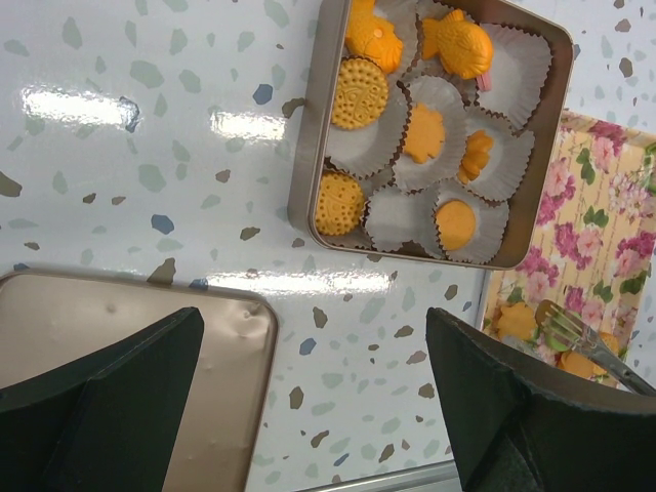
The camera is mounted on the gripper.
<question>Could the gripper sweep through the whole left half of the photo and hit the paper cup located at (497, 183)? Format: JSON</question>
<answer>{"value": "no"}</answer>
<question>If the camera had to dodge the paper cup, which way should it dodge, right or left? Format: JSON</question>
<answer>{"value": "left"}</answer>
